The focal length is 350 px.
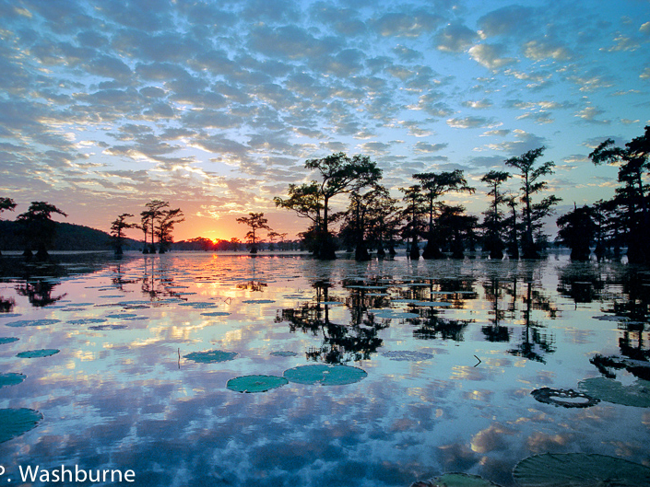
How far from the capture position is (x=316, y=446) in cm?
162

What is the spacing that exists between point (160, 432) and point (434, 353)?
89.9 inches

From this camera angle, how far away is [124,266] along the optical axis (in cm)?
2106

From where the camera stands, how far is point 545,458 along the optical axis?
1.54 m

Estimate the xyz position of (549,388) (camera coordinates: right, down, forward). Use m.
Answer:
(1.50, 0.97, 2.33)

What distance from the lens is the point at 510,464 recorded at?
59.5 inches

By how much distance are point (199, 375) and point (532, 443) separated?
2143mm

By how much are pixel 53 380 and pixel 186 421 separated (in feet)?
4.45

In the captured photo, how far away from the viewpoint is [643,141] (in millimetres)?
20575

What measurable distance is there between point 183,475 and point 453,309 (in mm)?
4856

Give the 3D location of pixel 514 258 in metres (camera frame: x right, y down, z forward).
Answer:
(20.11, 1.60, 37.15)

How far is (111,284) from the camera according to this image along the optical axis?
31.8 ft

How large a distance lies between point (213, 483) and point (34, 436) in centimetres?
104

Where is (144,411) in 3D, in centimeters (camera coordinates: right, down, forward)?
(-104, 97, 199)

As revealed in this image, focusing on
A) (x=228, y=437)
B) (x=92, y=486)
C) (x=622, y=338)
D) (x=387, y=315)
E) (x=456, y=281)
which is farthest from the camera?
(x=456, y=281)

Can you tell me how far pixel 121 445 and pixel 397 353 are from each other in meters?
2.19

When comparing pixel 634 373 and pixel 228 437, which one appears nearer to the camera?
pixel 228 437

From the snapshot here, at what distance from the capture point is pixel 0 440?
167 cm

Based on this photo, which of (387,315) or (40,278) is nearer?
(387,315)

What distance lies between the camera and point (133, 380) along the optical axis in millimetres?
2468

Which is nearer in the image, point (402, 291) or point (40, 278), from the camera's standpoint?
point (402, 291)

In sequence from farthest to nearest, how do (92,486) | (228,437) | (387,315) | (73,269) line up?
(73,269), (387,315), (228,437), (92,486)

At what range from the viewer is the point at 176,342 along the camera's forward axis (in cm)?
351
